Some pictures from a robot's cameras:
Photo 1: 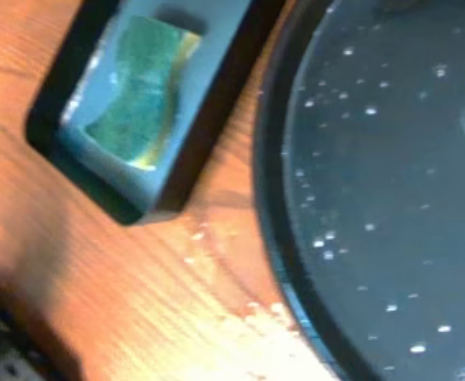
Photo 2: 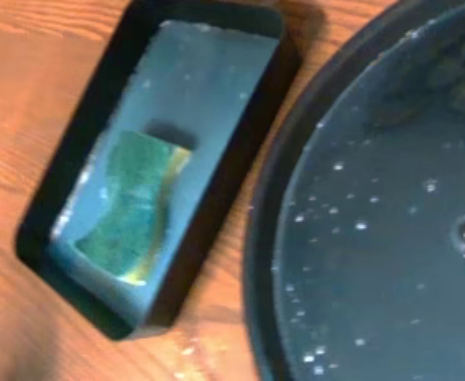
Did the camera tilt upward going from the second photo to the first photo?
no
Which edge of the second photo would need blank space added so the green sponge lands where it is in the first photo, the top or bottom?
bottom
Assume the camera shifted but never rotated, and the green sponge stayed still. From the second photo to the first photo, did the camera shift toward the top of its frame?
no
